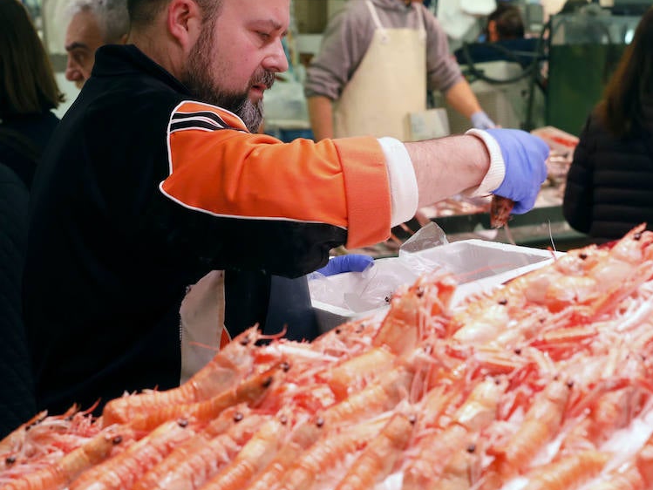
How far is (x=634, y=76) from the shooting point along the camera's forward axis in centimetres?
423

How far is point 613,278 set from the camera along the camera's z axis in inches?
72.3

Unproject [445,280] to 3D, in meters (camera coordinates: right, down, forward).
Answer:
(0.17, 0.05, 1.76)

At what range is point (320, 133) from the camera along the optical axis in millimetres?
5726

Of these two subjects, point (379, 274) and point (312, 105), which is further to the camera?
point (312, 105)

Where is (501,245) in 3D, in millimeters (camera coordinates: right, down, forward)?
(384, 1, 2637)

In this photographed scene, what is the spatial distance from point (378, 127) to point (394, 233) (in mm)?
1149

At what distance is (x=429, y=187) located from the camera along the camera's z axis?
73.0 inches

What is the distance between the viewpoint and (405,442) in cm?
138

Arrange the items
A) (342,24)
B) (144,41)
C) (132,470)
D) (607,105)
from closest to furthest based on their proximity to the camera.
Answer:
(132,470), (144,41), (607,105), (342,24)

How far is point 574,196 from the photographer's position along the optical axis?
451 centimetres

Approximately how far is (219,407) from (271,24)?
89 cm

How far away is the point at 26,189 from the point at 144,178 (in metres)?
1.47

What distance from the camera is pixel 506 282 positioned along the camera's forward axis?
7.28ft

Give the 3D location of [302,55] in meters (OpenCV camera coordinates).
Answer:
(-0.16, -1.22, 7.84)

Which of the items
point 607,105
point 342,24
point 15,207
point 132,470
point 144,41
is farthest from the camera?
point 342,24

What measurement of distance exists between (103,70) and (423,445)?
111 cm

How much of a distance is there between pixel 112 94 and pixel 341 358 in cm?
67

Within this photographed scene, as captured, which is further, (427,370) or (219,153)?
(219,153)

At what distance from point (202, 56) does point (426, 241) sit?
703mm

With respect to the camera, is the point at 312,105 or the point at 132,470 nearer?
the point at 132,470

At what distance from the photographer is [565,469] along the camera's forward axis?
1.22 m

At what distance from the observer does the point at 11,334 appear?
312cm
